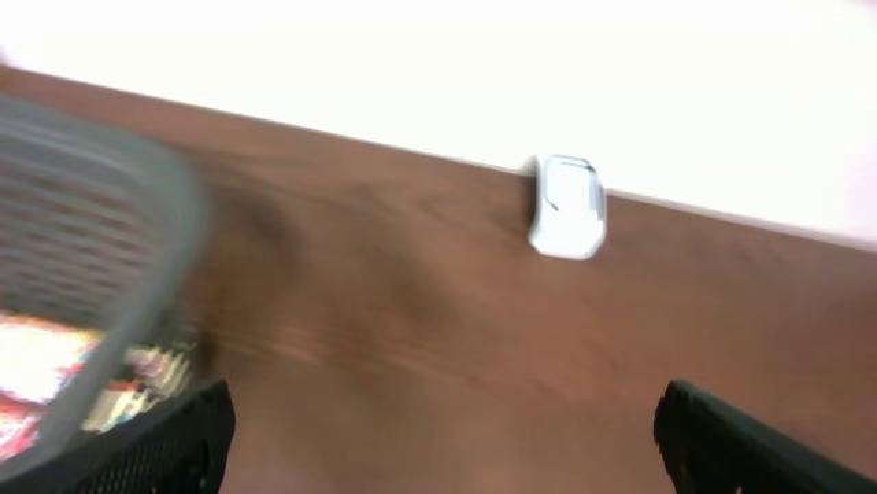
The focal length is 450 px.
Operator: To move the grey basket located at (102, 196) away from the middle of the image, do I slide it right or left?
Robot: Left.
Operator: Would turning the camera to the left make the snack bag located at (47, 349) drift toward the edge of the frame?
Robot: No.
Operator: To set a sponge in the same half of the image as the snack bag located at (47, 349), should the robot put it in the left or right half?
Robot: Left.
